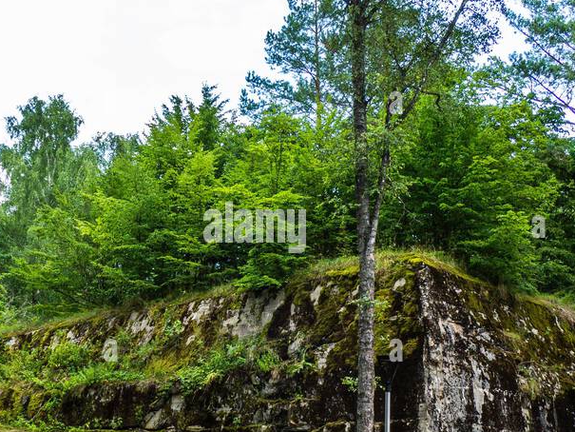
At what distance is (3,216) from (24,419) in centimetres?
2018

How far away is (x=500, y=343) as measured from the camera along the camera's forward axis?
16.1m

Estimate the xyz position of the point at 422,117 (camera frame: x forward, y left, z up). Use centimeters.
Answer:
(1758, -303, 220)

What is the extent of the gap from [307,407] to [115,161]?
1358cm

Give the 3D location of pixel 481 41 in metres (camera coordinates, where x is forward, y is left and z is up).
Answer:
(14.82, -3.64, 3.26)

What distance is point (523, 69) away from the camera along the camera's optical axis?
2577cm

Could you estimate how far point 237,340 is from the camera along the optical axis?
1772cm

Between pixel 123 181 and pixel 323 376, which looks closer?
pixel 323 376

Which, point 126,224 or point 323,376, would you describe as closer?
point 323,376

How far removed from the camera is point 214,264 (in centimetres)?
2164

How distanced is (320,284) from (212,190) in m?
5.29

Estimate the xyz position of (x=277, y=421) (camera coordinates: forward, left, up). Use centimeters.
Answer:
(1545, 20, -423)

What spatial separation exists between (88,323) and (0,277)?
895 cm

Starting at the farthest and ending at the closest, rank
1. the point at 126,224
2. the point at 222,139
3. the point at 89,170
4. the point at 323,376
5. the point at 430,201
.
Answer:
the point at 89,170, the point at 222,139, the point at 126,224, the point at 430,201, the point at 323,376

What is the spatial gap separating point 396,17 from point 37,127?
30243 mm

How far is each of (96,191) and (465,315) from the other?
12.8 metres

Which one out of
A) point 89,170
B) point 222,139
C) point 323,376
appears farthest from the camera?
point 89,170

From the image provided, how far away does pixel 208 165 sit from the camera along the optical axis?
21807 mm

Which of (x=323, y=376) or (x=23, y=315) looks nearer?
(x=323, y=376)

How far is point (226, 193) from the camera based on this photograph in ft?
67.3

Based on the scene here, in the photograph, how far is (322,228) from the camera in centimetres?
1957

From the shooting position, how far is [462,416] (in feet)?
47.1

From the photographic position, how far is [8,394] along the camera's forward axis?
67.8 ft
